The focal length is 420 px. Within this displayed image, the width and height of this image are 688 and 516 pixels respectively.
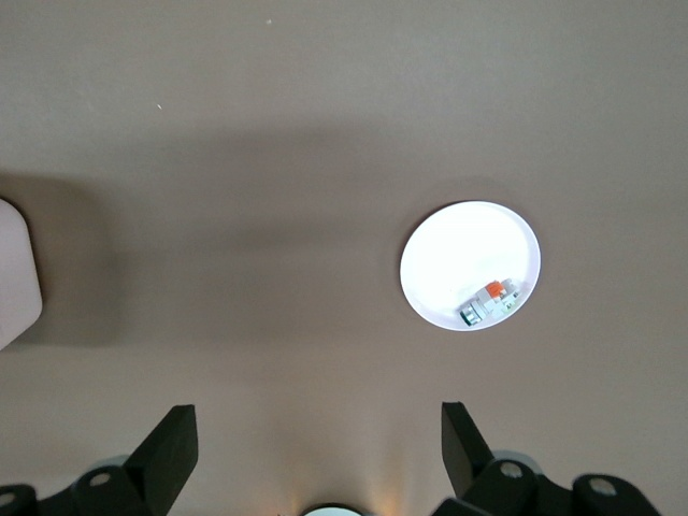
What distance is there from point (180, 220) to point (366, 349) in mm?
321

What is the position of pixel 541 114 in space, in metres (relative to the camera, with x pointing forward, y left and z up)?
(0.501, -0.237, 0.176)

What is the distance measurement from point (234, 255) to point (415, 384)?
0.335 m

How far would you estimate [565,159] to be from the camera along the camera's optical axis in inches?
20.45

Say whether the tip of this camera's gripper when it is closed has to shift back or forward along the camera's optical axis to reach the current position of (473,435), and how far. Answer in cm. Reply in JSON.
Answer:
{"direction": "back", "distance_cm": 4.2}

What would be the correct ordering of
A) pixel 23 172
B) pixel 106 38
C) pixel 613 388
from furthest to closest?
1. pixel 613 388
2. pixel 23 172
3. pixel 106 38

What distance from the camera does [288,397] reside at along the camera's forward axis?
0.656 meters

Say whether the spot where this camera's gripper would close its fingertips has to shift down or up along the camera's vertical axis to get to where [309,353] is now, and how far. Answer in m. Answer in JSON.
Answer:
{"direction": "down", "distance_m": 0.081}

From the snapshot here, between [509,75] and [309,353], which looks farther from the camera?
[309,353]

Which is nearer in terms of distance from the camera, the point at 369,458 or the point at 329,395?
the point at 329,395

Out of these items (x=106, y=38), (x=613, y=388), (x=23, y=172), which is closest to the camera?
(x=106, y=38)

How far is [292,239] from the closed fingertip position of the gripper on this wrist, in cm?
41.4

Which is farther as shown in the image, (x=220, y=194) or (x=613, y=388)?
(x=613, y=388)

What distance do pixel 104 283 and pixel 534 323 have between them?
624 millimetres

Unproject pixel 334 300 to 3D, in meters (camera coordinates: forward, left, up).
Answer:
(0.595, 0.017, -0.058)

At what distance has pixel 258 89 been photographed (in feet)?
1.638

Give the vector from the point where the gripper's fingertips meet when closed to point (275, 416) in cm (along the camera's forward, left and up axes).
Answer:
(50.7, 10.4, -19.4)

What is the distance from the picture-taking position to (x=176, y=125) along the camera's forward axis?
0.516 m

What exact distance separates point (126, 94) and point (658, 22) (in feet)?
2.049

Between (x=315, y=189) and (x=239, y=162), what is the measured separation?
103mm

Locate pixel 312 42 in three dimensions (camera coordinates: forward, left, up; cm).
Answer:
(48.0, 4.0, 25.2)

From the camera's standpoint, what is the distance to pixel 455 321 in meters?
0.587

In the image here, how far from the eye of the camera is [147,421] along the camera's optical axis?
681 mm

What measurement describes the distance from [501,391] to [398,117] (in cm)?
44.1

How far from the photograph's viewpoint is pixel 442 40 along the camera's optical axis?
1.562 ft

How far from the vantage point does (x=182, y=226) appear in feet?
1.843

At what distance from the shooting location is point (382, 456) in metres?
0.695
